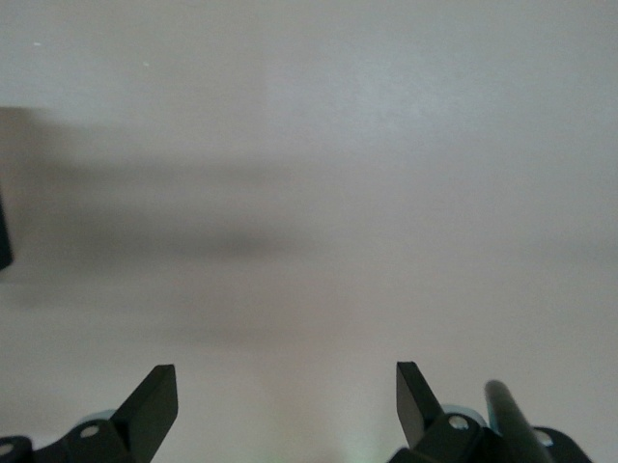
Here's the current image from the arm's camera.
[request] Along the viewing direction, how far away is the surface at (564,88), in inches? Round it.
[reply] About 19 in
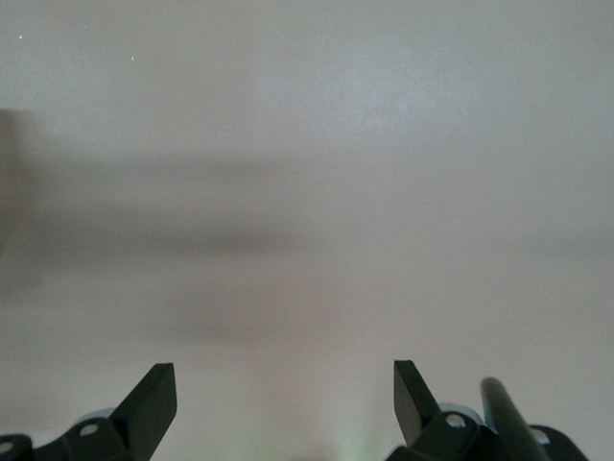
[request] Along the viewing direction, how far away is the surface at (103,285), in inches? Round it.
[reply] About 22 in
